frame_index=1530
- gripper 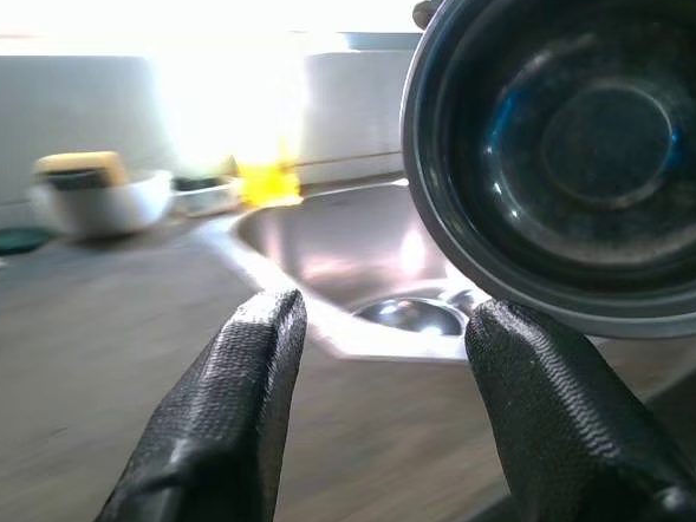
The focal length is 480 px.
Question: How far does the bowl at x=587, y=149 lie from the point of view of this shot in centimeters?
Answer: 20.6 centimetres

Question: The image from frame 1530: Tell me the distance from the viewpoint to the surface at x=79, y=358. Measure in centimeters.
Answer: 24.8 centimetres

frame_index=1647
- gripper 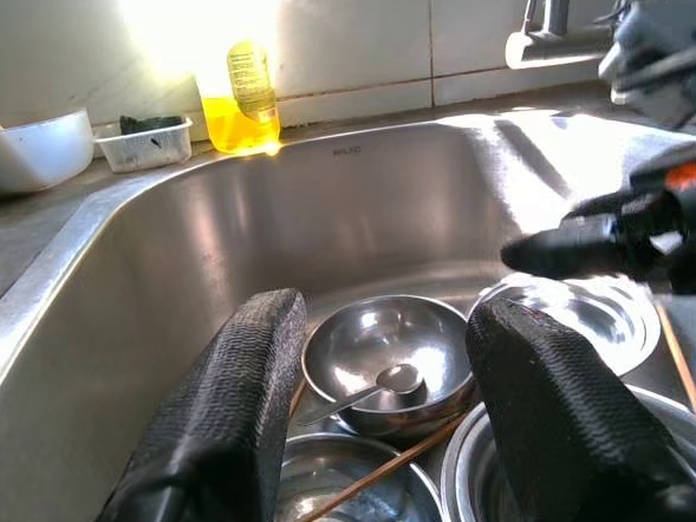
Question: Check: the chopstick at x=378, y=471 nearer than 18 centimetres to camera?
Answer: no

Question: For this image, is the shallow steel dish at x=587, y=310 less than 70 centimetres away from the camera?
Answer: yes

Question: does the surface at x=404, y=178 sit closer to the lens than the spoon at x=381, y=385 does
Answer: no

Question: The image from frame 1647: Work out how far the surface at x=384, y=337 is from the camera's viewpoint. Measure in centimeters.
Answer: 43.6 centimetres

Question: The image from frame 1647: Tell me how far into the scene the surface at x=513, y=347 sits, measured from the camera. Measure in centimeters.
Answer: 8.2 centimetres

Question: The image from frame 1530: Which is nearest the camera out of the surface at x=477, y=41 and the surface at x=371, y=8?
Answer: the surface at x=477, y=41

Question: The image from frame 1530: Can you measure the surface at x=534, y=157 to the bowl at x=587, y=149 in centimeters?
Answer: 2.2 centimetres

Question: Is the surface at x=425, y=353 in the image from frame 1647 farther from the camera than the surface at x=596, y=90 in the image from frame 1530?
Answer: yes

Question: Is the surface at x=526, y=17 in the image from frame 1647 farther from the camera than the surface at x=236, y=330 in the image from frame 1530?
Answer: yes

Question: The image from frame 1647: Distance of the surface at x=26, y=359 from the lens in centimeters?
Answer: 18.8 centimetres

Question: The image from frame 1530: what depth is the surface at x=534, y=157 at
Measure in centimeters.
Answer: 21.6 centimetres

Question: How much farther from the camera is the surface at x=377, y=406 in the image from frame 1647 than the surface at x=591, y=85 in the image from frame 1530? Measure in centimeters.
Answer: 17.5 centimetres

